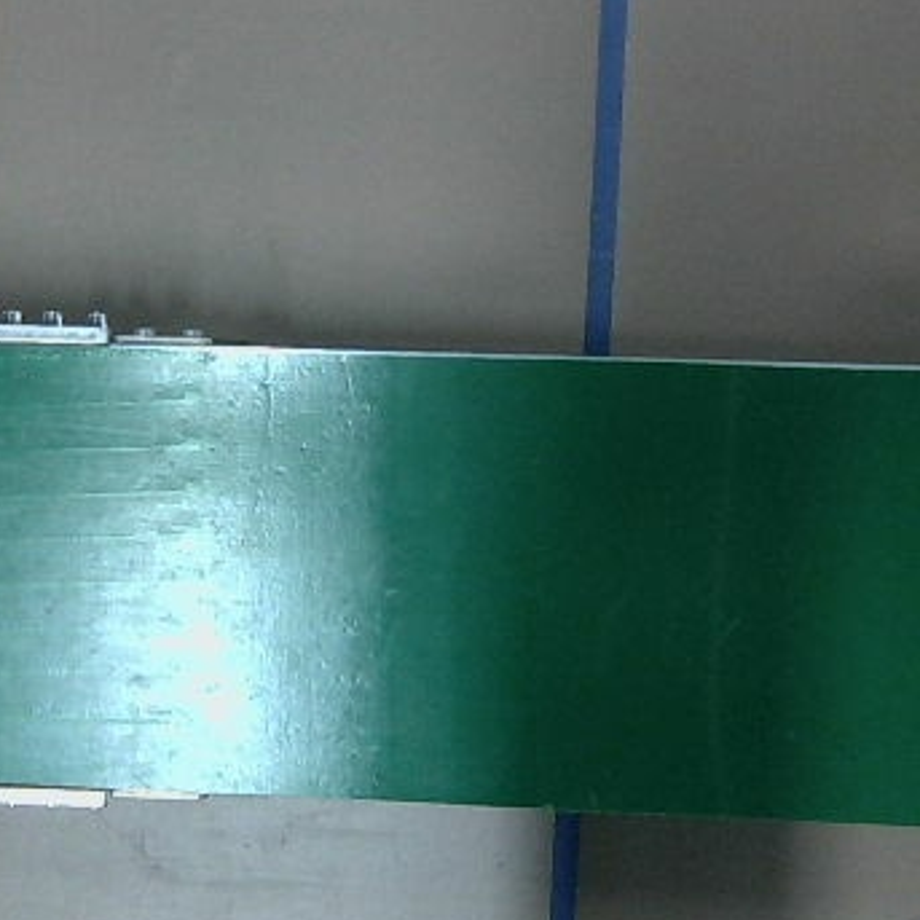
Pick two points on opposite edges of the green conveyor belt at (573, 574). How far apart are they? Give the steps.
Physical span ≈ 14.8 cm
Edges: (567, 808), (580, 360)
Apparent span = √((580 - 567)² + (808 - 360)²) = 448 px
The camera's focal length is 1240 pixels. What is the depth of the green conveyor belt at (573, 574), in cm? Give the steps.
Depth = focal length × physical span / apparent span = 1240 × 14.8 / 448 = 41.0 cm
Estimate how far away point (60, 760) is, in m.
0.42
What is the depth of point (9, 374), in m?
0.41
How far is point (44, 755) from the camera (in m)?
0.42
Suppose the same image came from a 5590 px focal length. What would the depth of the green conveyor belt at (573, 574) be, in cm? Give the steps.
Depth = focal length × physical span / apparent span = 5590 × 14.8 / 448 = 184.7 cm
